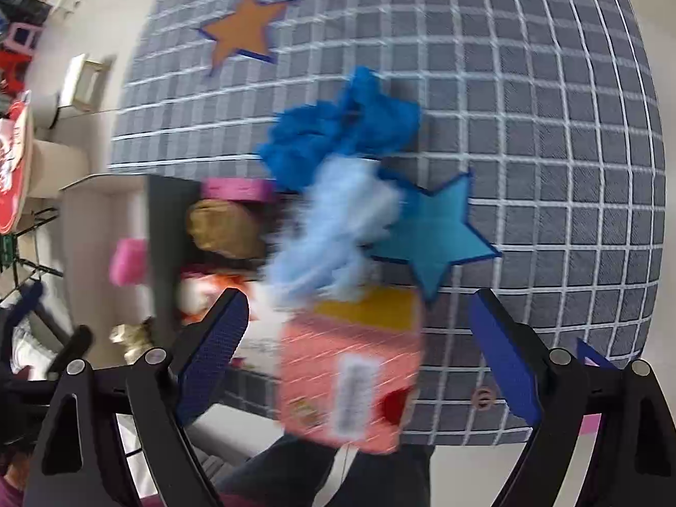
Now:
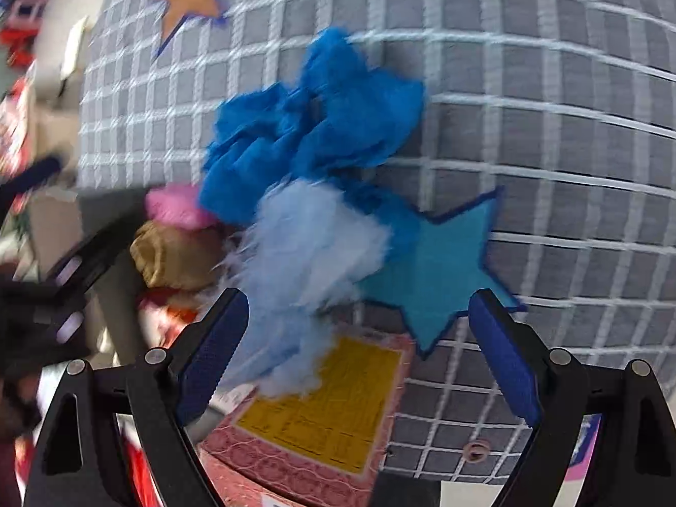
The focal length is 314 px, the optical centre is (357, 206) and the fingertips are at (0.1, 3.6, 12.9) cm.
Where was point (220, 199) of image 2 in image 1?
[286, 172]
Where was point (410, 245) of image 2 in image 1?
[413, 213]
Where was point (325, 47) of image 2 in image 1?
[359, 78]
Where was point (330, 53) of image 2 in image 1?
[363, 81]
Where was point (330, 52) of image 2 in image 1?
[363, 80]
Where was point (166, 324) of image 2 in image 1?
[211, 289]
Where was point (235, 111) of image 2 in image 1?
[291, 118]
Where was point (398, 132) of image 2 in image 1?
[405, 132]
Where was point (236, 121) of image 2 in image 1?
[294, 125]
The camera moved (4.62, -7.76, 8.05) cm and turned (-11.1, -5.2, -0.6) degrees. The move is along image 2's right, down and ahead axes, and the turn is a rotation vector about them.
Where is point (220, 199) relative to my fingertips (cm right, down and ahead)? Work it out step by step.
In image 1: (286, 172)
Lens distortion: small
With the camera's turn undone = (286, 172) rotated by (11.1, 5.2, 0.6) degrees = (314, 109)
Shift in x = 314 − 220 = 94 px
Pixels from centre = 314 − 357 = -43 px
Depth = (focal length × move right − pixels from centre × move ahead) / shift = (314 × 4.62 − (-43) × 8.05) / 94 = (1450.68 − (-346.15)) / 94 = 1796.83 / 94 = 19.1 cm
Right of the camera ≈ -9.0 cm
Down from the camera ≈ -0.5 cm
Offset = (right, down, depth) − fingertips = (-9.0, -0.5, 19.1) − (0.1, 3.6, 12.9) = (-9.1, -4.1, 6.2) cm
Would closing now pinch that exact spot? no
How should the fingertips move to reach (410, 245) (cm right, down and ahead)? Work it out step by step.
In image 1: (413, 213)
Lens distortion: small
With the camera's turn undone = (413, 213) rotated by (11.1, 5.2, 0.6) degrees = (444, 152)
Shift in y = 152 − 245 = -93 px
Pixels from centre = 152 − 206 = -54 px
Depth = (focal length × move down − pixels from centre × move ahead) / shift = (314 × (-7.76) − (-54) × 8.05) / (-93) = (-2436.64 − (-434.7)) / (-93) = -2001.94 / (-93) = 21.5 cm
Right of the camera = (x − centre x) × depth / focal length = (410 − 357) × 21.5 / 314 = 3.6 cm
Down from the camera = (y − centre y) × depth / focal length = (245 − 206) × 21.5 / 314 = 2.7 cm
Offset = (right, down, depth) − fingertips = (3.6, 2.7, 21.5) − (0.1, 3.6, 12.9) = (3.5, -0.9, 8.6) cm
Would closing now pinch that exact spot? no
